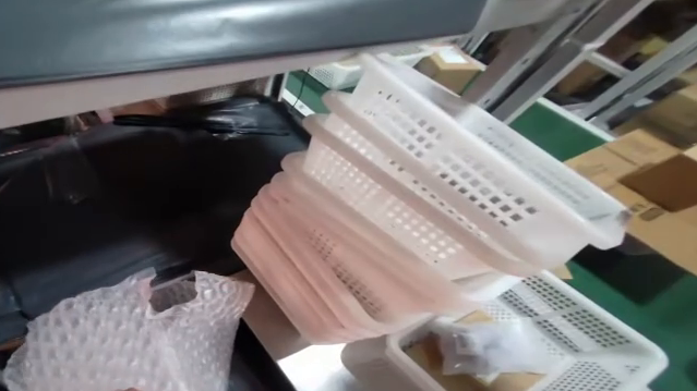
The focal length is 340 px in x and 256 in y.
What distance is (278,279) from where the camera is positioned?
1.676 feet

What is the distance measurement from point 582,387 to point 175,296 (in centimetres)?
84.0

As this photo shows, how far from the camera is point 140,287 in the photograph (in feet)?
1.48

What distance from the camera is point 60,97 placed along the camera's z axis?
0.731 feet

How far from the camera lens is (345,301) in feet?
1.41

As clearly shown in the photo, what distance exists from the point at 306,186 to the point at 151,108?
79.4 centimetres

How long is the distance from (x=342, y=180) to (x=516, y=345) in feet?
2.08

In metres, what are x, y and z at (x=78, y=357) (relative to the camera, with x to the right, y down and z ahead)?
(-0.369, 0.296, 0.353)

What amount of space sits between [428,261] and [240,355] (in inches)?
20.89

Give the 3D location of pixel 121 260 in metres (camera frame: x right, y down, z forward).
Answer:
(-0.414, 0.147, 0.550)

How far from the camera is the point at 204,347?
481 millimetres

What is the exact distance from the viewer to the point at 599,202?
2.146 ft

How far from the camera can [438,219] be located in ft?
1.16

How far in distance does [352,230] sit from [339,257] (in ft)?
0.19

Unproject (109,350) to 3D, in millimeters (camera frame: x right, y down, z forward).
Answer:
(-320, 278, 363)

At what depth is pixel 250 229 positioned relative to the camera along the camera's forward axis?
537 mm

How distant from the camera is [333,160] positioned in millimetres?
435

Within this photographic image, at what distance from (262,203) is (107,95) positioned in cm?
27.6
